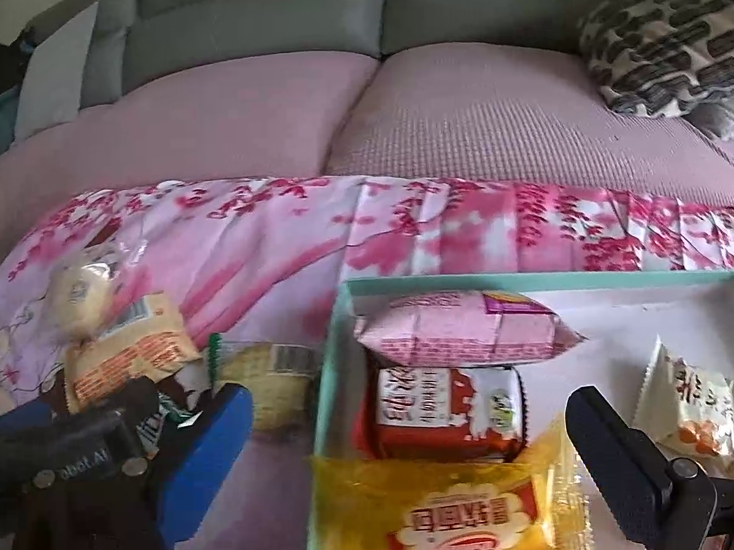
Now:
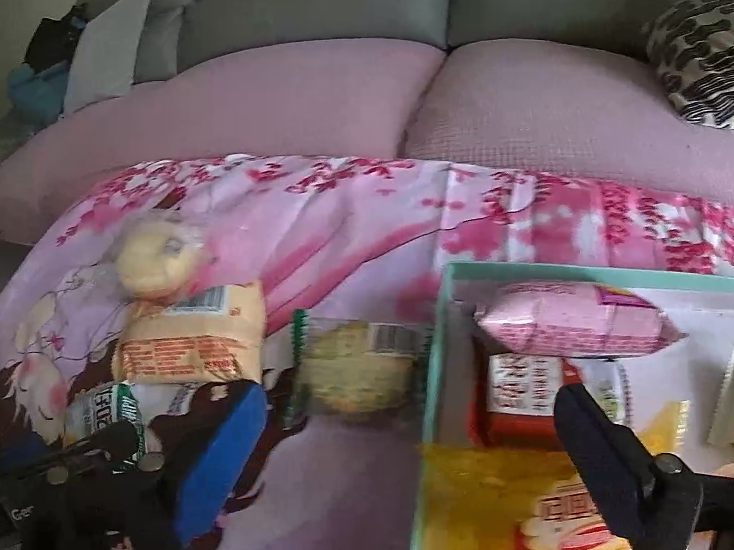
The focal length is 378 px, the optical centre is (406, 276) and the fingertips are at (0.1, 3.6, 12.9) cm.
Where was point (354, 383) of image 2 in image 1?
[258, 402]
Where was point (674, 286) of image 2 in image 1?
[586, 285]
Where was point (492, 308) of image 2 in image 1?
[371, 325]
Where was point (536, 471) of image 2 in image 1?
[412, 483]
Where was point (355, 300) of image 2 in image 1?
[267, 320]
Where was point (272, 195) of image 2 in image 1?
[197, 222]
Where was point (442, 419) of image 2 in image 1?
[339, 433]
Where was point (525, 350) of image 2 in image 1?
[411, 363]
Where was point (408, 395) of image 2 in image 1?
[305, 411]
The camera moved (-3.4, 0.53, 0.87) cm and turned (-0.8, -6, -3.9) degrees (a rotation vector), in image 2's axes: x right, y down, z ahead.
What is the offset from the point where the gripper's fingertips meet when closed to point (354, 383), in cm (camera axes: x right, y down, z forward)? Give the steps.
In image 1: (258, 402)
Lens distortion: too large to triangulate
Depth ≈ 16.6 cm
Right of the camera ≈ -2.3 cm
Down from the camera ≈ 4.9 cm
Offset = (right, down, depth) − fingertips = (-2.3, 4.9, 16.6) − (0.1, 3.6, 12.9) = (-2.4, 1.3, 3.7) cm
Between the fingers? no
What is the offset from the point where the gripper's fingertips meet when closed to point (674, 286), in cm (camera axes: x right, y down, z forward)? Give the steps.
In image 1: (586, 285)
Lens distortion: too large to triangulate
Depth ≈ 18.7 cm
Right of the camera ≈ 16.3 cm
Down from the camera ≈ 0.6 cm
Offset = (right, down, depth) − fingertips = (16.3, 0.6, 18.7) − (0.1, 3.6, 12.9) = (16.2, -3.0, 5.8) cm
Between the fingers? no
